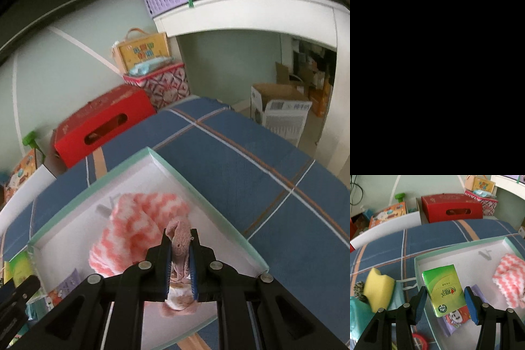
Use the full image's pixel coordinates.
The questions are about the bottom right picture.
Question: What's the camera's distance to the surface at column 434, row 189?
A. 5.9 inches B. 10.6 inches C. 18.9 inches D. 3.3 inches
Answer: C.

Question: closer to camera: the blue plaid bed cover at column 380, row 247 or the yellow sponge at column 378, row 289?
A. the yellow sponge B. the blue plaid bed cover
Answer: A.

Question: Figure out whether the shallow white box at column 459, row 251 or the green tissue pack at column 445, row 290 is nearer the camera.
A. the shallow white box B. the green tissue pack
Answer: B.

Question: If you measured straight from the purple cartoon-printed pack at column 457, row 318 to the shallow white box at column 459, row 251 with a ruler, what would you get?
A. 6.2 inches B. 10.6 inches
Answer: A.

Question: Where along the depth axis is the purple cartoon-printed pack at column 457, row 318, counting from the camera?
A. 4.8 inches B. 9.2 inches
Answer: A.

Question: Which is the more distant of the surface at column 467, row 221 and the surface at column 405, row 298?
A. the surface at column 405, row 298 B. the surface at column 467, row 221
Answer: B.

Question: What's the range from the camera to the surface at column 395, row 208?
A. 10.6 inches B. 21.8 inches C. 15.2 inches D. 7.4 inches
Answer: C.

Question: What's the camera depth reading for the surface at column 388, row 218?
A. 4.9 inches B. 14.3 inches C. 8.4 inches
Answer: B.

